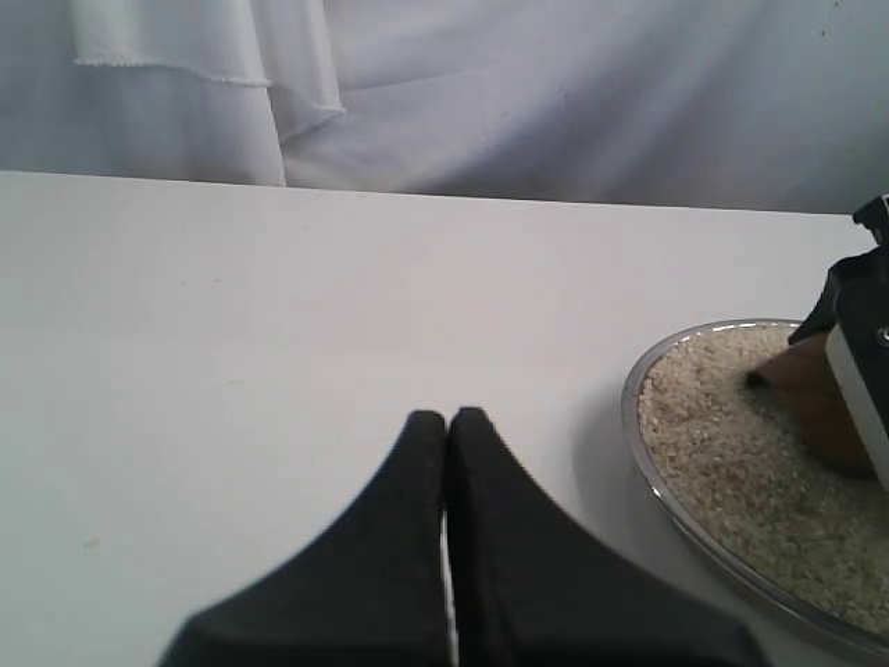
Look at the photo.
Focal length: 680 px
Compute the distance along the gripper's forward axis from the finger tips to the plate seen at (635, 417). Roughly 206 mm.
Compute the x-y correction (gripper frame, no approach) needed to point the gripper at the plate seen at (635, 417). Right 97 mm and down 105 mm.
